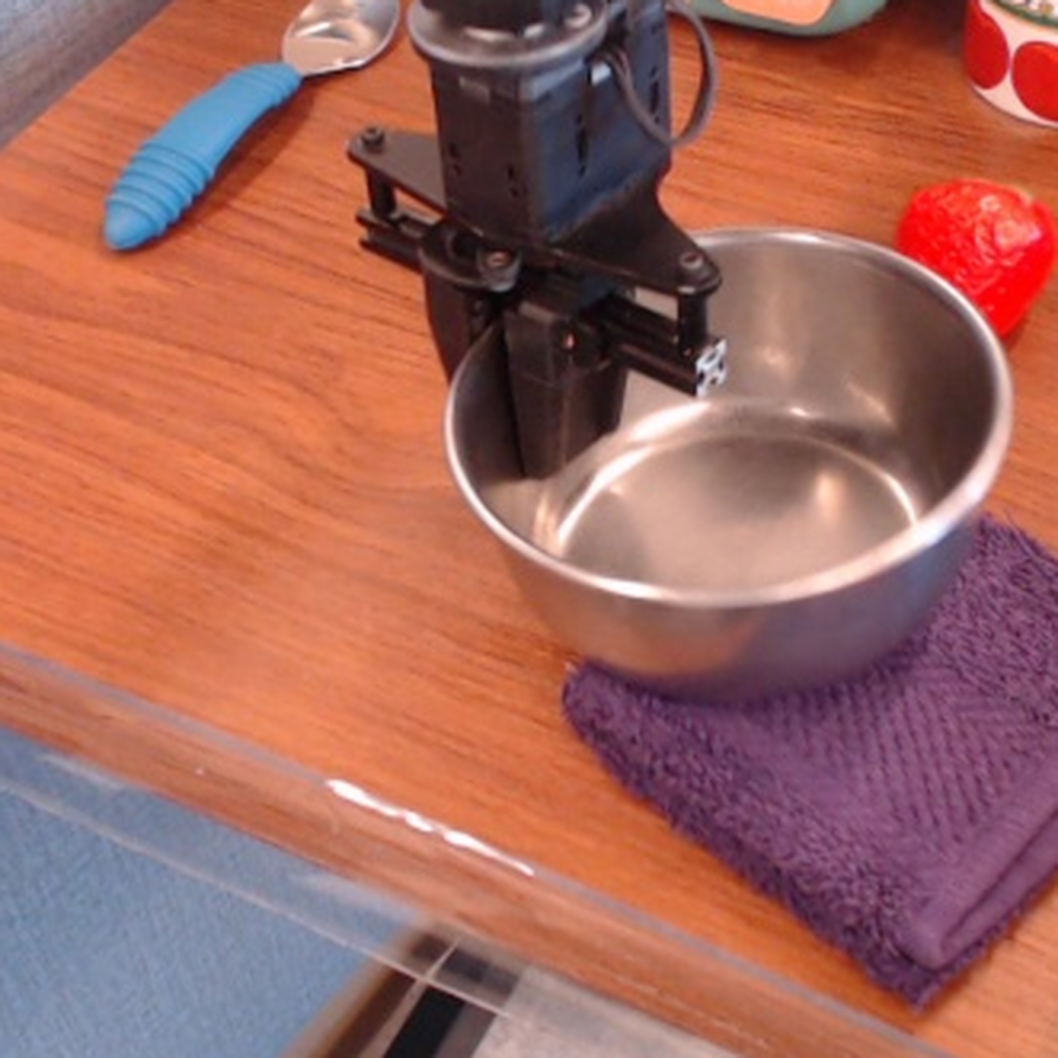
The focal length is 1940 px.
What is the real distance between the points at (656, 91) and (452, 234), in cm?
5.6
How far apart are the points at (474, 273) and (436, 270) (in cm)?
0.8
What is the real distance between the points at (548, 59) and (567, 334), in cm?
6.2
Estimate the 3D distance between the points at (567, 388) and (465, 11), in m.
0.085
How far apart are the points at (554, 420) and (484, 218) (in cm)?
4.7
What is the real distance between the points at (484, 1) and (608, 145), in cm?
4.6
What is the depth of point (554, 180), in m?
0.403
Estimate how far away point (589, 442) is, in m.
0.453
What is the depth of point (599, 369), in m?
0.445
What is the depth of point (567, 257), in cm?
40.4
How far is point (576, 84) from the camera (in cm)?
39.7
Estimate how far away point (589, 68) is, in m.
0.398
